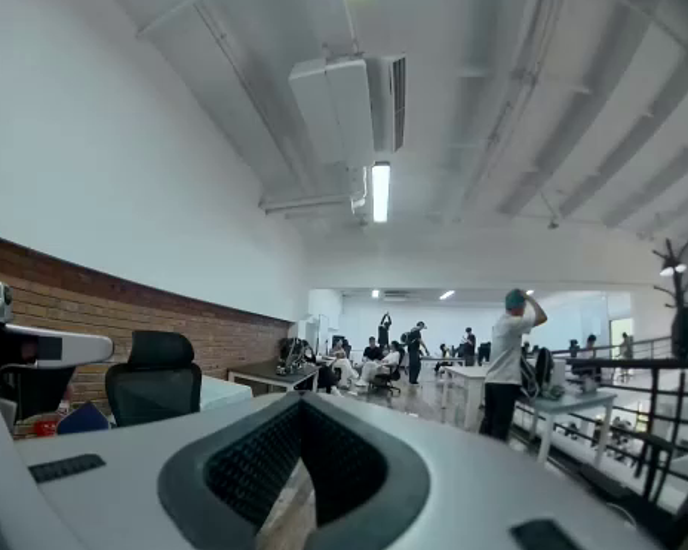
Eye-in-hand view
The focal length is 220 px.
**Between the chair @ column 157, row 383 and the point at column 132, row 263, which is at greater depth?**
The point at column 132, row 263.

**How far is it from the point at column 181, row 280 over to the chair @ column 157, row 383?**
0.89 m.

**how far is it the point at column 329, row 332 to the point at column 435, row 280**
2.86 m.

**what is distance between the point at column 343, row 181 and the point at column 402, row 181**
0.83 m.

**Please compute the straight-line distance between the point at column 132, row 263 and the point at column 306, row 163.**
2.16 m.

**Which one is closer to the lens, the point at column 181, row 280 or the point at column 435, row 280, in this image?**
The point at column 181, row 280.

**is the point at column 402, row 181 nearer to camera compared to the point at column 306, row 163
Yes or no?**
No.

